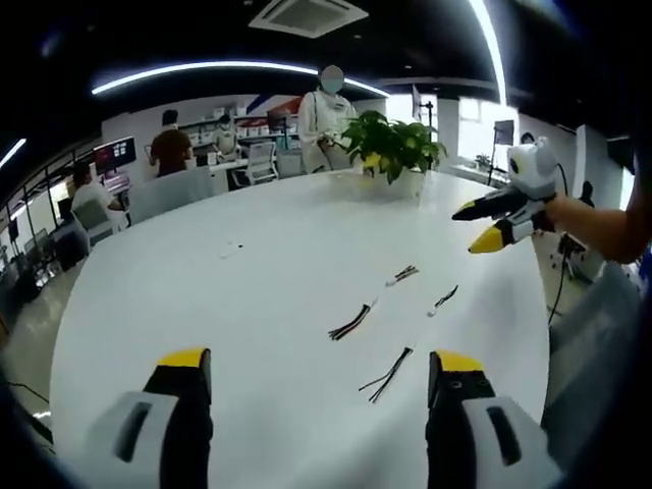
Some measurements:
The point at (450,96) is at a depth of 358.2 cm.
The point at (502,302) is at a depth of 25.7 cm.
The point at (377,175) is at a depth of 69.3 cm.
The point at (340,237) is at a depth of 46.8 cm.
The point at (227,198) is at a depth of 84.4 cm.
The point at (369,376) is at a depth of 19.0 cm.
